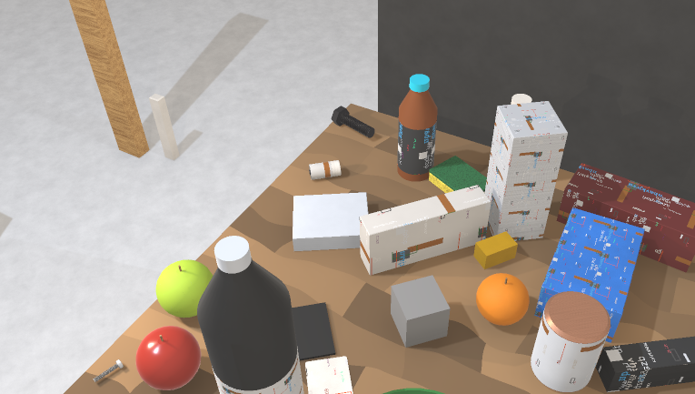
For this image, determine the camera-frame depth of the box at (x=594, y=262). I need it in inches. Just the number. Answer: 34.6
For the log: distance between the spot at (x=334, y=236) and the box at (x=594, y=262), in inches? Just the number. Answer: 14.2
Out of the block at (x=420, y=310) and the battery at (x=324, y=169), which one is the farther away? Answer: battery
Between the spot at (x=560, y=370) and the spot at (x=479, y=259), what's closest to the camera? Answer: spot at (x=560, y=370)
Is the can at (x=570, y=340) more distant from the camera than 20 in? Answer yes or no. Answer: yes
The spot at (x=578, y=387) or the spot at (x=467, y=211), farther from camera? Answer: spot at (x=467, y=211)
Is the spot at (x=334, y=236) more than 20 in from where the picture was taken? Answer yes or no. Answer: yes
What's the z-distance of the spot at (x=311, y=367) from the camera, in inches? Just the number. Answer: 33.3
